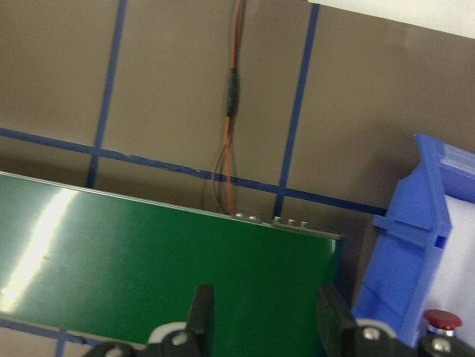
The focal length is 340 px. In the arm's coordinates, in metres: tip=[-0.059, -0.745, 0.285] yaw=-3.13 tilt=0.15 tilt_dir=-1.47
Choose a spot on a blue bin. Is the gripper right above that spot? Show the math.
Blue bin: pixel (416, 227)
Where the gripper would land: (254, 244)
Offset right in the picture ~ 0.161 m
Offset up in the picture ~ 0.016 m
Picture right, in the arm's axes = (cos(yaw), sin(yaw)) = (cos(-3.13), sin(-3.13)) = (-1.000, -0.012)
Picture up, in the arm's axes = (-sin(yaw), cos(yaw)) = (0.012, -1.000)
Move = offset right * picture right + offset up * picture up = 0.161 * (-1.000, -0.012) + 0.016 * (0.012, -1.000) = (-0.161, -0.018) m
Goal = tip + move = (-0.059, -0.745) + (-0.161, -0.018) = (-0.220, -0.763) m
Distance to move = sqrt((-0.161)**2 + (-0.018)**2) = 0.162 m
Lined up (within 0.02 m)? 0.162 >= 0.02, so no
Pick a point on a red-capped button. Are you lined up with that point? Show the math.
Red-capped button: pixel (444, 320)
Where the gripper would land: (254, 244)
Offset right in the picture ~ 0.215 m
Offset up in the picture ~ -0.095 m
Picture right, in the arm's axes = (cos(yaw), sin(yaw)) = (cos(-3.13), sin(-3.13)) = (-1.000, -0.012)
Picture up, in the arm's axes = (-sin(yaw), cos(yaw)) = (0.012, -1.000)
Move = offset right * picture right + offset up * picture up = 0.215 * (-1.000, -0.012) + (-0.095) * (0.012, -1.000) = (-0.216, 0.092) m
Goal = tip + move = (-0.059, -0.745) + (-0.216, 0.092) = (-0.275, -0.653) m
Distance to move = sqrt((-0.216)**2 + 0.092**2) = 0.235 m
Lined up (within 0.02 m)? 0.235 >= 0.02, so no
